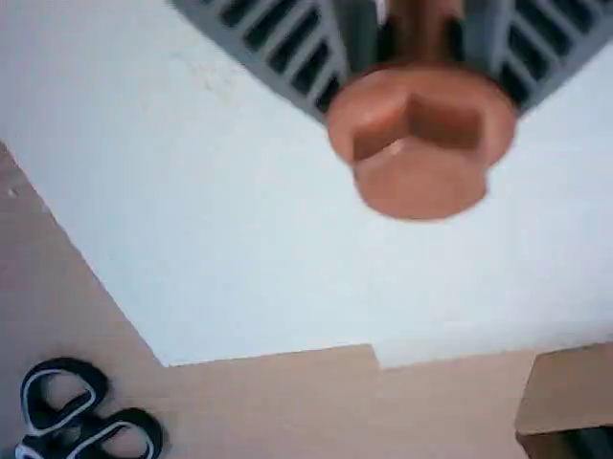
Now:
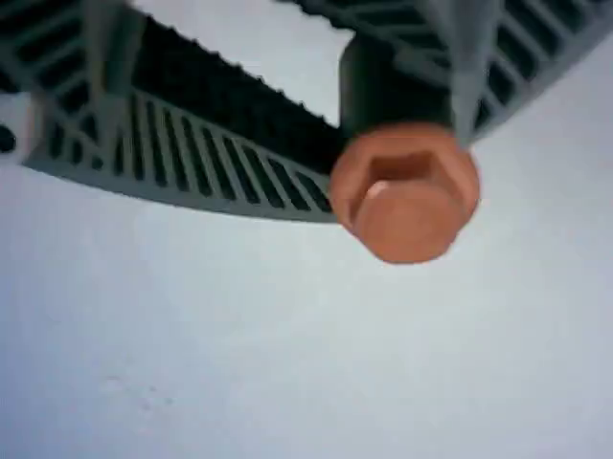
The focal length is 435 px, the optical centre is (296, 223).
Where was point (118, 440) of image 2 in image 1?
out of view
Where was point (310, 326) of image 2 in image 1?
out of view
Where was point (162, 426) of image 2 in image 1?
out of view
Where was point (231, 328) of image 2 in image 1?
out of view
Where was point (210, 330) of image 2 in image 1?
out of view
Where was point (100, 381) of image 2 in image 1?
out of view
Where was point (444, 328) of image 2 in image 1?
out of view
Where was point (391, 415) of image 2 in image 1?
out of view
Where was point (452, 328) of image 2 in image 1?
out of view
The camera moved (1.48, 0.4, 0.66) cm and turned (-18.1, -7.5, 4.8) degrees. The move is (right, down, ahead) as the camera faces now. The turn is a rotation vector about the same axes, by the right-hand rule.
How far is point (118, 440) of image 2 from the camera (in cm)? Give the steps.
In image 1: out of view, so can't triangulate
Depth by eye ≈ 22.1 cm
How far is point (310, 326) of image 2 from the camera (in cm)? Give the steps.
In image 1: out of view, so can't triangulate
Depth by eye ≈ 25.7 cm
